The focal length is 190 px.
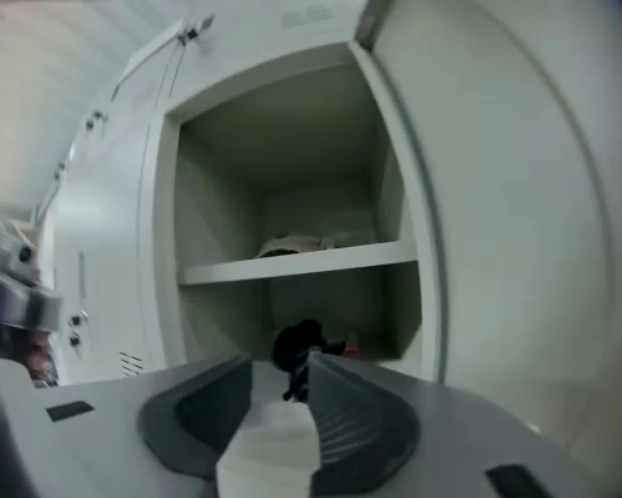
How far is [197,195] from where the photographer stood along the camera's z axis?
273 mm

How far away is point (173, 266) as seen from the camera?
178 mm

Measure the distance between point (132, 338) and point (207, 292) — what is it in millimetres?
135

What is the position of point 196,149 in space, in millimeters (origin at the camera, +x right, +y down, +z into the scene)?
(-192, -177, 269)

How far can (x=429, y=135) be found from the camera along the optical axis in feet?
0.370

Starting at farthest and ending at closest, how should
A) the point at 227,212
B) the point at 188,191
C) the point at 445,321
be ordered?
the point at 227,212 → the point at 188,191 → the point at 445,321

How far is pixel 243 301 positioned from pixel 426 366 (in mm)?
360

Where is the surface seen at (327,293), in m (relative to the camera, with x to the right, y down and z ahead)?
(0.045, 0.121, 0.505)

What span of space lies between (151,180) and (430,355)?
1.022 feet

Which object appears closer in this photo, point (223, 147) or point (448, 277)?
point (448, 277)

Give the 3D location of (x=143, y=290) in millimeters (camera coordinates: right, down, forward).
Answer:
(-181, 44, 155)

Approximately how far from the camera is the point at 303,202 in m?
0.547

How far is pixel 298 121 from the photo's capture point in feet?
0.881

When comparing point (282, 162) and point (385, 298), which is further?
point (385, 298)

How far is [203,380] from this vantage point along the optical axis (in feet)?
0.181

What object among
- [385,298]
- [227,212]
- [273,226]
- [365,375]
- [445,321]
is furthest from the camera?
[273,226]

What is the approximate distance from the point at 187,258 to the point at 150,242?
3.28 inches

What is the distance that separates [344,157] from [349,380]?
0.433 m

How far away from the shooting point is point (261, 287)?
47.6 centimetres

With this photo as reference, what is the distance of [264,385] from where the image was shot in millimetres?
272

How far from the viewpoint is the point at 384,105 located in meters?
0.131

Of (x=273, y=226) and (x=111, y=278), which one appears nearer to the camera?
(x=111, y=278)

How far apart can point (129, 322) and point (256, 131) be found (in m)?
0.337
